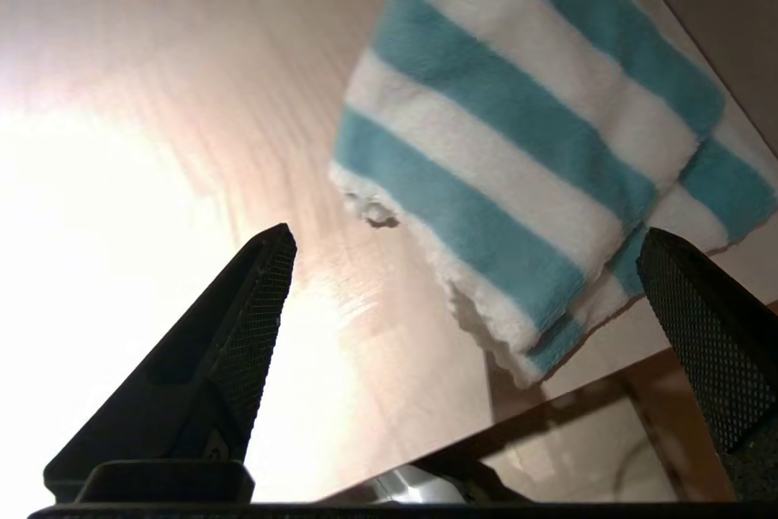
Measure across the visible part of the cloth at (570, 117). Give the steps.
Physical size ≈ 15.9 cm
Edges: (426, 257), (663, 28)
Size in the image = √((663 - 426)² + (257 - 28)²) = 330 px
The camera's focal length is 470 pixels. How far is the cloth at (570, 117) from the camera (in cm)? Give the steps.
Depth = focal length · physical size / size in the image = 470 · 15.9 / 330 = 22.6 cm
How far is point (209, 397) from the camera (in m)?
0.07
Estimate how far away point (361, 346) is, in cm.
26.7
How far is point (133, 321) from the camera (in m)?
0.30
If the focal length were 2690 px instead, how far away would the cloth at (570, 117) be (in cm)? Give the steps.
Depth = focal length · physical size / size in the image = 2690 · 15.9 / 330 = 129.6 cm
